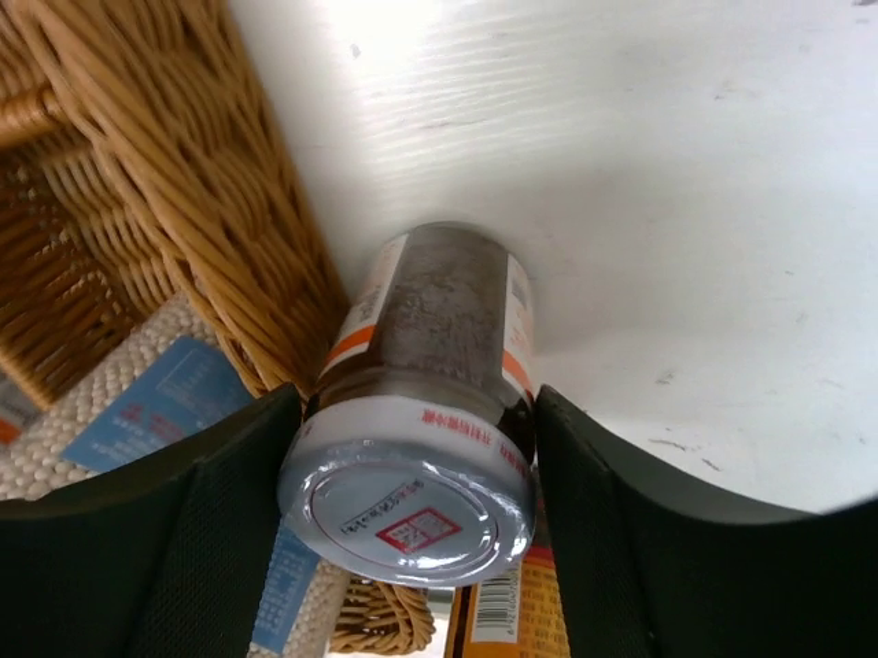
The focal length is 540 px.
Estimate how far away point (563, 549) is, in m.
0.111
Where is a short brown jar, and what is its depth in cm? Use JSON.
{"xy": [441, 309], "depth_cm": 14.4}
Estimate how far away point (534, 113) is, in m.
0.154
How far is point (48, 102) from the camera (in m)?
0.114
